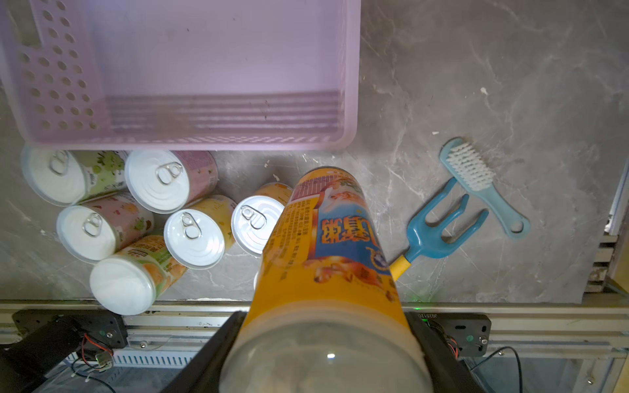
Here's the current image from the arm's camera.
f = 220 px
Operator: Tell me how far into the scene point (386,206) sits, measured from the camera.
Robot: 30.9 centimeters.
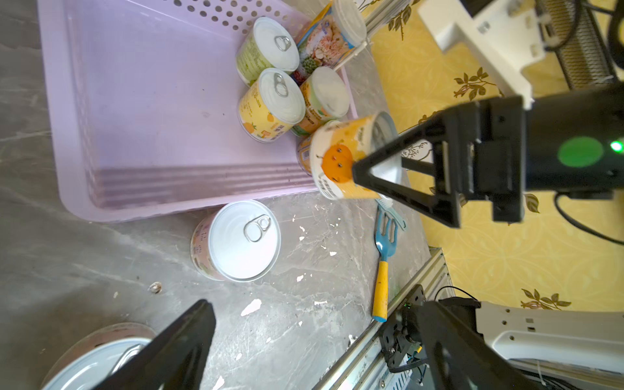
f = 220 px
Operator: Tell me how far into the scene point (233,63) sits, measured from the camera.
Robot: 32.7 centimeters.
